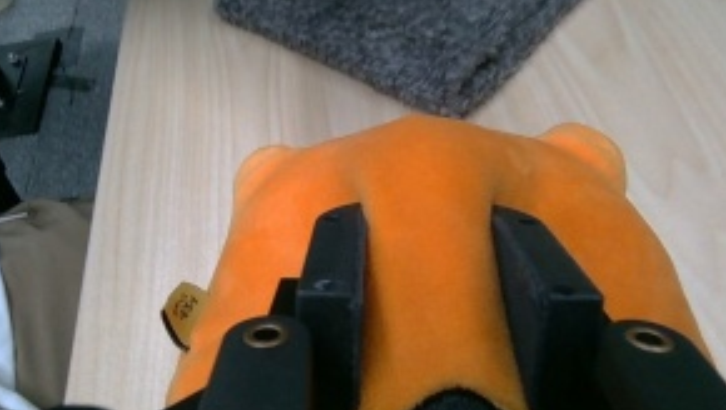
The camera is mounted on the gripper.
> The orange plush toy near 441,246 closer than the spot at 241,153? Format: JSON
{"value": true}
> the depth at the spot at 396,56? Answer in cm. Format: JSON
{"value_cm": 24.9}
> between the spot at 389,268 and the spot at 151,91 which is further from camera
Format: JSON
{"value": "spot at 151,91"}
> Looking at this photo, what's the depth of the spot at 261,131? Answer in cm. Format: JSON
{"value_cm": 25.3}
